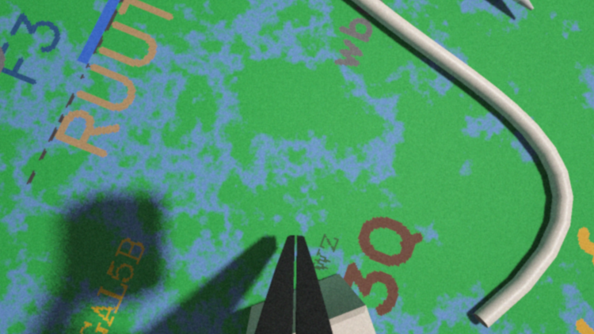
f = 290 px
**I want to touch the surface at (56, 59). How should I move, in my own frame, in centimetres? No need to be exact. Don't use digits.**
Ten centimetres left, six centimetres up and four centimetres forward.

**I want to touch the surface at (501, 184). How should I move, in my own frame, in centimetres? No need to be exact. Don't use digits.**
Nine centimetres right, one centimetre up and three centimetres forward.

**I want to touch the surface at (432, 142). How should I move, in my own frame, in centimetres? No need to be exact. Don't use digits.**
Six centimetres right, three centimetres up and four centimetres forward.

